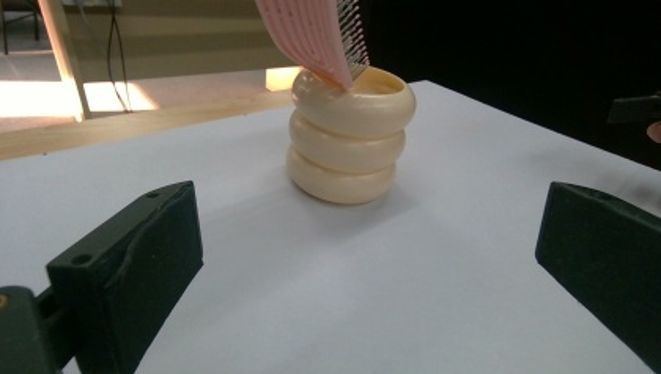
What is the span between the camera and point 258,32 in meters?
1.600

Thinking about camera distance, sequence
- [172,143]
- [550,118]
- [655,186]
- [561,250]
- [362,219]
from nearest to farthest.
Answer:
[561,250] < [362,219] < [172,143] < [655,186] < [550,118]

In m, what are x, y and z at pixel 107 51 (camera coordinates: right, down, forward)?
(-0.829, -0.507, 1.263)

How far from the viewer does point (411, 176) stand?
359 mm

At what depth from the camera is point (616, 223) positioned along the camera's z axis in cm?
7.3

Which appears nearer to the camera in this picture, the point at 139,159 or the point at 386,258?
the point at 386,258

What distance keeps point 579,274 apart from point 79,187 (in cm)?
32.6

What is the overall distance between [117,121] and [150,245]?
1.349 ft

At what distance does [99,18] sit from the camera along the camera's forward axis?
119.9 centimetres

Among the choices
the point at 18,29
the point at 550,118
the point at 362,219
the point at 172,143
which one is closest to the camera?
the point at 362,219

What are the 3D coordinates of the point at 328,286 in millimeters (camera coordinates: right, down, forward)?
(-2, 67, 228)

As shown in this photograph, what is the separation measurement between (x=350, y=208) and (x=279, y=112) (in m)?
0.202

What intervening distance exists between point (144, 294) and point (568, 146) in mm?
559

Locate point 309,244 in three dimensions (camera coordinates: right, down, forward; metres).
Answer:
(-0.016, 0.043, 0.258)

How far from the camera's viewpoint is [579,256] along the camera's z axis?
0.081m

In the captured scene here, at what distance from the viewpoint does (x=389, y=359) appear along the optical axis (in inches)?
7.56

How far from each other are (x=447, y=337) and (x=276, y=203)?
165 mm

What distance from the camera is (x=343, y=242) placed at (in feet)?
0.868

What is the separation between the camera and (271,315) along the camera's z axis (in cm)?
20.5

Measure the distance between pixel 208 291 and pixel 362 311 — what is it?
0.097 meters

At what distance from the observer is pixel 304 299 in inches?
8.57

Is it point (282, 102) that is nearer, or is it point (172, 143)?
point (172, 143)

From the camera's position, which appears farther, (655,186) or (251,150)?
(655,186)
